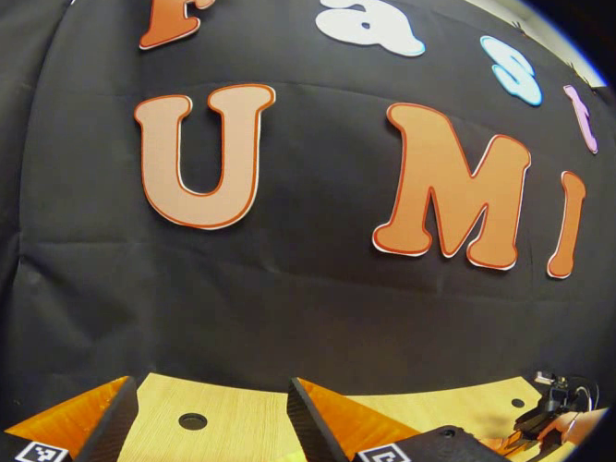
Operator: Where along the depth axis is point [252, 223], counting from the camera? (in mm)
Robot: About 540 millimetres.
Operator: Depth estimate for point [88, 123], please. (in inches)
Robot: Estimated at 18.6 inches.
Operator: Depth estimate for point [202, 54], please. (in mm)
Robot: Roughly 501 millimetres from the viewpoint.
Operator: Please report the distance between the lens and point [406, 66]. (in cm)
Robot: Approximately 51.7 centimetres.
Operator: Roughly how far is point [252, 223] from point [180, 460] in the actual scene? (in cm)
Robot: Roughly 50.9 centimetres in a straight line.
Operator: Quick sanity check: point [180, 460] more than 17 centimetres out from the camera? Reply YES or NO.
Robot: YES
